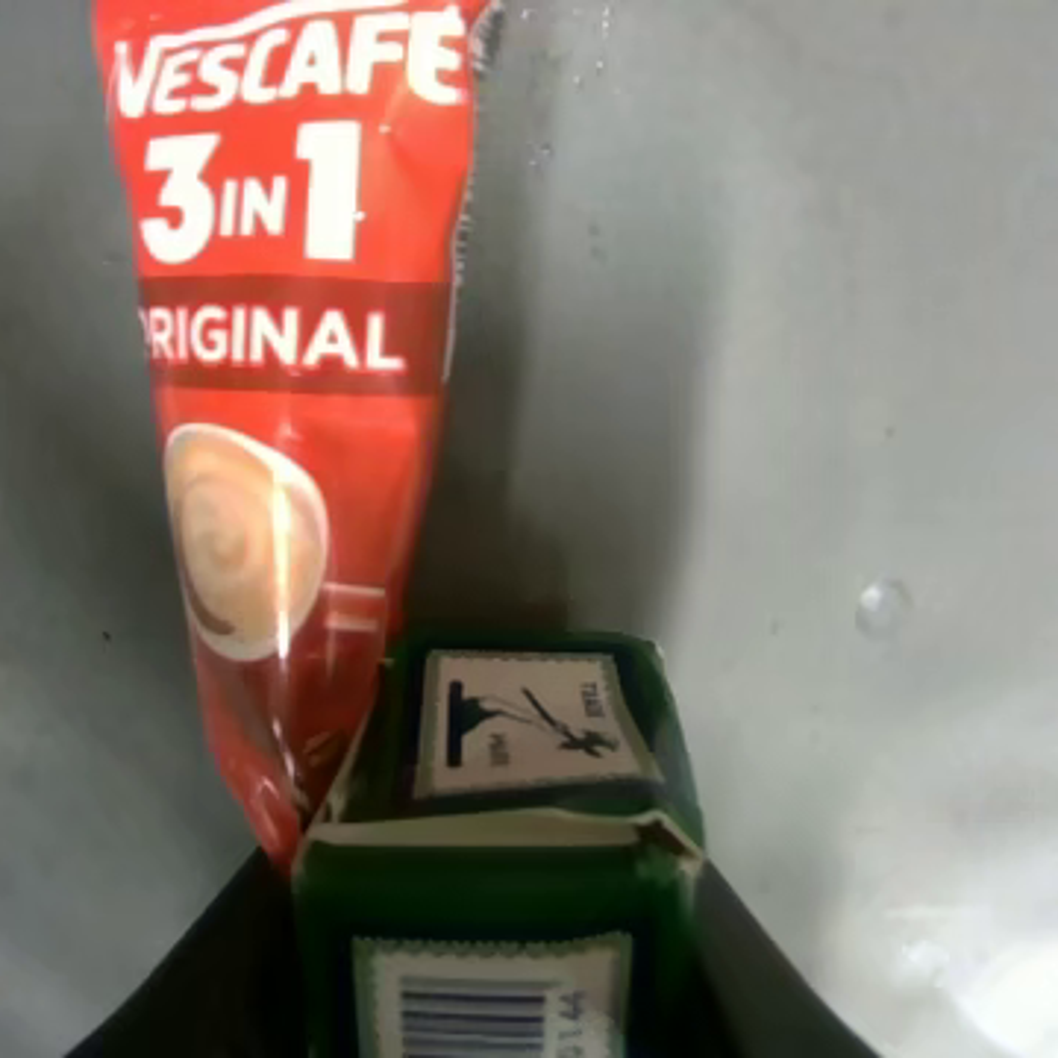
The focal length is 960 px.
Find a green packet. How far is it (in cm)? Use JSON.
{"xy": [501, 862], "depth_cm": 6.6}
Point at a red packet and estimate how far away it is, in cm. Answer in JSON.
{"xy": [286, 104], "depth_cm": 6.5}
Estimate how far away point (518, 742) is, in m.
0.078
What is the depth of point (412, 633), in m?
0.092
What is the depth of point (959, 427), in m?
0.098
